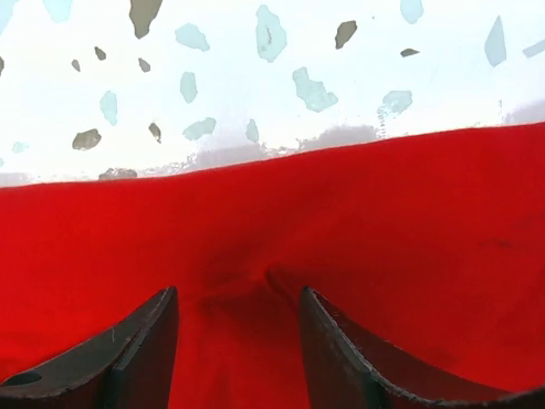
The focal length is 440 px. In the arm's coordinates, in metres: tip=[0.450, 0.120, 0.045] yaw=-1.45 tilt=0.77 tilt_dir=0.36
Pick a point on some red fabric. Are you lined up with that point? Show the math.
Red fabric: at (444, 240)
Spot straight below the gripper: (251, 284)
Offset right in the picture ≈ 0.070 m
Offset up in the picture ≈ 0.021 m
Picture right, in the arm's axes = (cos(yaw), sin(yaw)) = (cos(-1.45), sin(-1.45)) = (0.121, -0.993)
Picture up, in the arm's axes = (-sin(yaw), cos(yaw)) = (0.993, 0.121)
Move = offset right × picture right + offset up × picture up = 0.070 × (0.121, -0.993) + 0.021 × (0.993, 0.121) = (0.029, -0.067) m
Goal = tip + move = (0.450, 0.120) + (0.029, -0.067) = (0.479, 0.053) m
Length of the move = √(0.029² + (-0.067)²) = 0.073 m
Lined up (within 0.02 m)? 0.073 ≥ 0.02, so no
